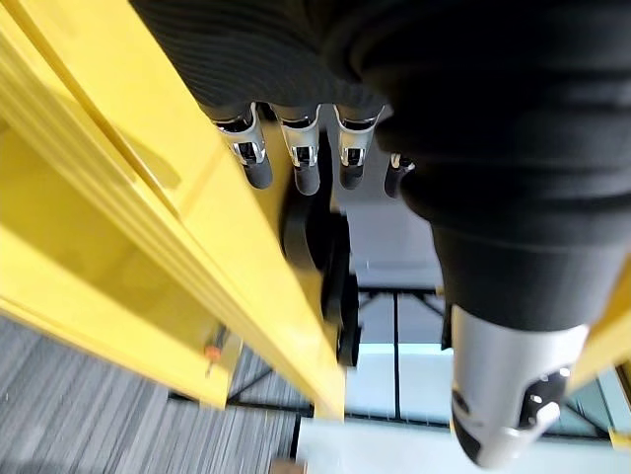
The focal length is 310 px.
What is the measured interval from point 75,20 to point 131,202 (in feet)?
0.287

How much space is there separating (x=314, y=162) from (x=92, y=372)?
735 millimetres

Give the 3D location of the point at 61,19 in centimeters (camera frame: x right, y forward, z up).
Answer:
(-11.0, 12.9, 10.0)

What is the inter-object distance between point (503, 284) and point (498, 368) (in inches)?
1.74

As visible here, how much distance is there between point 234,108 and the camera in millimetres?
106

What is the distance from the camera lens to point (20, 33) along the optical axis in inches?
4.42

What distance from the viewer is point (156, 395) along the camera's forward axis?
2.664 feet

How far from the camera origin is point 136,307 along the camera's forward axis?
23.96 inches

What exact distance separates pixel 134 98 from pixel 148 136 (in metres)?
0.020

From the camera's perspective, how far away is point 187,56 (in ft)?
0.260

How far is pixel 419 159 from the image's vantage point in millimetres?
66

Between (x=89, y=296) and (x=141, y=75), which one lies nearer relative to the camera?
(x=141, y=75)

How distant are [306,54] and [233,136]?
0.066 meters

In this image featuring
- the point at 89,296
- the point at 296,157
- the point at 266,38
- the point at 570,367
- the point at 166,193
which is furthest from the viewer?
the point at 89,296

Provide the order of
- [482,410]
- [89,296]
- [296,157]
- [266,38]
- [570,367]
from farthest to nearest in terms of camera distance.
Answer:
[89,296], [296,157], [482,410], [570,367], [266,38]

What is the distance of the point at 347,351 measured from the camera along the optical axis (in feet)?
2.403

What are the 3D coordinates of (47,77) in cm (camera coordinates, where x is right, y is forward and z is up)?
(-11.1, 12.4, 7.2)

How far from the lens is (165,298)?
2.188ft

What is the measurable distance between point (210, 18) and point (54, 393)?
0.759 m

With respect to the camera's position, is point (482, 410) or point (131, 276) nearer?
point (482, 410)

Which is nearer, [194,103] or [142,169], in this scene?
[142,169]

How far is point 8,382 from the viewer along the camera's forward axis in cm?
50.3

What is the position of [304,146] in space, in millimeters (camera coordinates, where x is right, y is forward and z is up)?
(-9, 159, 56)
